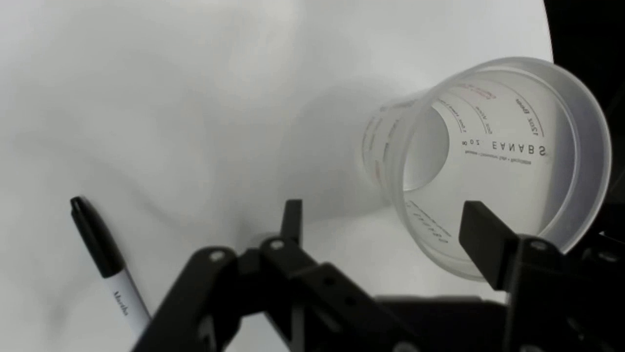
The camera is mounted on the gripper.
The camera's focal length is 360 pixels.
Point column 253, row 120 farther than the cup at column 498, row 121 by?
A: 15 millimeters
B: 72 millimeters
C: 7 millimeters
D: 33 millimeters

D

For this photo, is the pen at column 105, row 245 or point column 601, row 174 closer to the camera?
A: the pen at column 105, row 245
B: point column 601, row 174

B

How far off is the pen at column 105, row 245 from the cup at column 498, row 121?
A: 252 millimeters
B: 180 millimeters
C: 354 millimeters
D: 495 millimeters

A

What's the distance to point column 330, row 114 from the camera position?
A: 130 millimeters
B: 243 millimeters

B

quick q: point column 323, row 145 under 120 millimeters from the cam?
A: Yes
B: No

B

